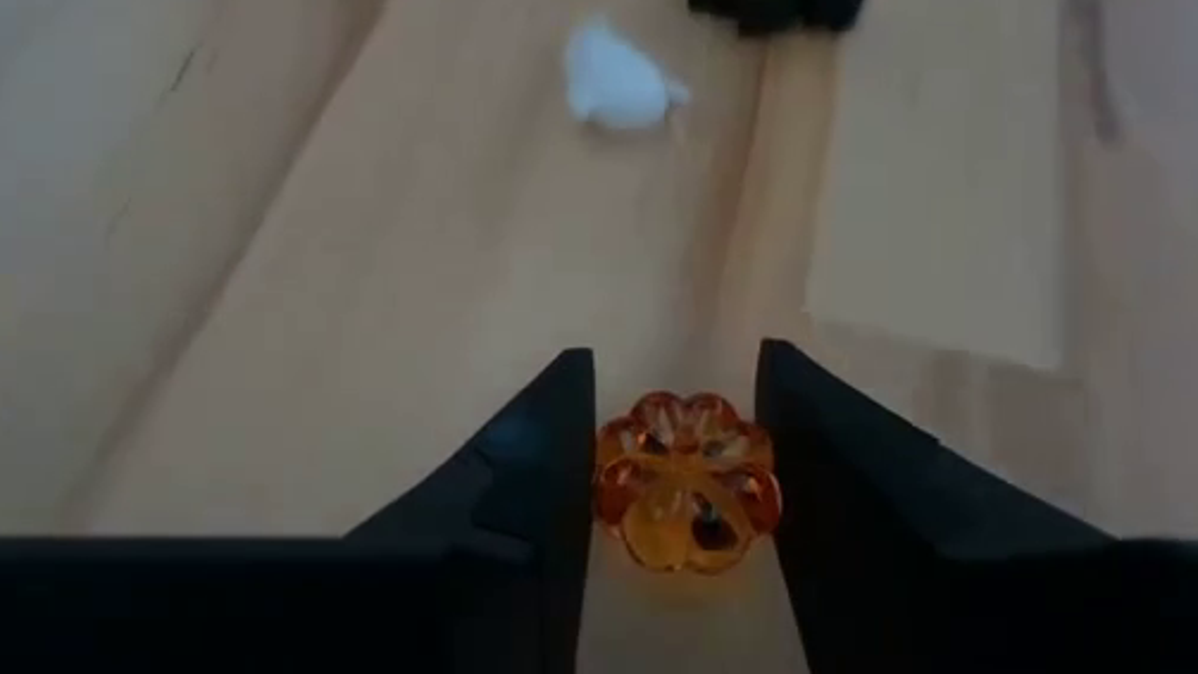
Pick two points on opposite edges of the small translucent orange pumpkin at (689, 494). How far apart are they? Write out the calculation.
Real size ≈ 2.0 cm
Endpoints: (689, 396), (689, 570)
Size in the image = 570 − 396 = 174 px
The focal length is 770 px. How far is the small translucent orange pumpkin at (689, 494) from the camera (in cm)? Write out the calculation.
Distance = focal length × real size ÷ size in the image = 770 × 2.0 ÷ 174 = 8.9 cm
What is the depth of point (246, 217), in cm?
13.6
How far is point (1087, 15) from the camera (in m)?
0.164
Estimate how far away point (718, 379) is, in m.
0.121
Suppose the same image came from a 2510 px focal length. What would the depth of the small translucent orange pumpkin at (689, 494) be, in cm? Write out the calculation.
Distance = focal length × real size ÷ size in the image = 2510 × 2.0 ÷ 174 = 28.9 cm
